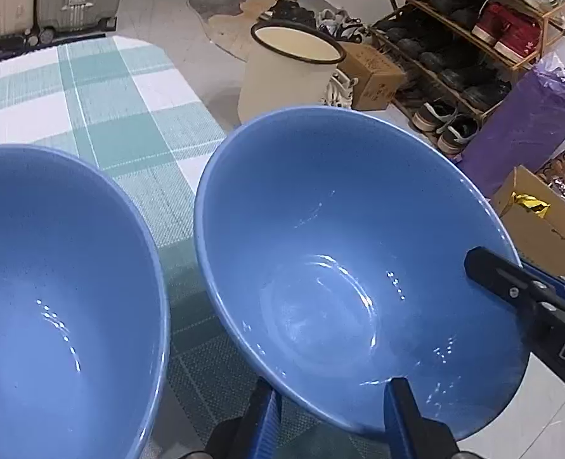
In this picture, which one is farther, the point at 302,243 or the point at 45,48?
the point at 45,48

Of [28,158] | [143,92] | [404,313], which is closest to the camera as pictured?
[28,158]

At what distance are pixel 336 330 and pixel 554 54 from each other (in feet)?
4.891

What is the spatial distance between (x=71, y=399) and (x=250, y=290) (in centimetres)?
11.2

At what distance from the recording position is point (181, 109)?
1.282 feet

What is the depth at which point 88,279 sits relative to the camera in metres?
0.179

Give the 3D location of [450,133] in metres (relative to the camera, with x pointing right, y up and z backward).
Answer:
(0.681, 0.420, -1.477)

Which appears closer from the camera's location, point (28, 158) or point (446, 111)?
point (28, 158)

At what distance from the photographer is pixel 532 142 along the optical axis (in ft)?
3.967

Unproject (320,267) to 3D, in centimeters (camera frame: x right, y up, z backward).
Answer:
(2.2, -2.2, -22.2)

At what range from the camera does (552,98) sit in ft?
3.420

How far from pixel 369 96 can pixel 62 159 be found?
1.532m

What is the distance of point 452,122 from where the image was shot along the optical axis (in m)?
1.485

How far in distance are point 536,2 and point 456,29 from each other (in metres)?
0.386

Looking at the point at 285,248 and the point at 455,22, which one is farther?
the point at 455,22

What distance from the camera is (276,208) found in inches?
8.11

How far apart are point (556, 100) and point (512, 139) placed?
0.757 ft

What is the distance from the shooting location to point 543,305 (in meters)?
0.123

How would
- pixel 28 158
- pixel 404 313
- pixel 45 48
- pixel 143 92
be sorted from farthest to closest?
pixel 45 48, pixel 143 92, pixel 404 313, pixel 28 158

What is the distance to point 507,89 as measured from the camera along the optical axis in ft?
4.481

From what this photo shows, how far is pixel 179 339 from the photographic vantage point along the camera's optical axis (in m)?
0.222

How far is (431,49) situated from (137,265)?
69.16 inches

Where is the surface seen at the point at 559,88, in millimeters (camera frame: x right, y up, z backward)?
(919, 533, -1023)
